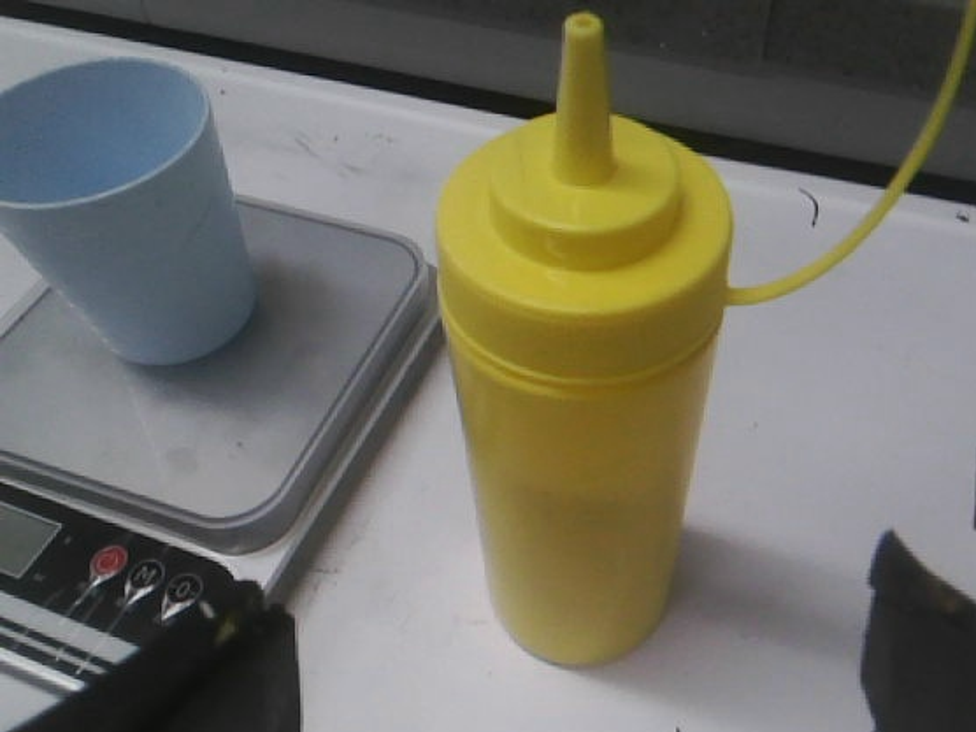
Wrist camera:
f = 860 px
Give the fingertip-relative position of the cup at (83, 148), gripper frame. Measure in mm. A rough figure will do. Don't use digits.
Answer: Left one hundred seventy millimetres, up forty-seven millimetres and forward two hundred eighteen millimetres
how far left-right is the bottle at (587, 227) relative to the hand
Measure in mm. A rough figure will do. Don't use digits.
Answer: Right two millimetres
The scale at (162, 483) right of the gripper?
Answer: No
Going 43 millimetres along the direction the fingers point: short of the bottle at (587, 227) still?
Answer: Yes
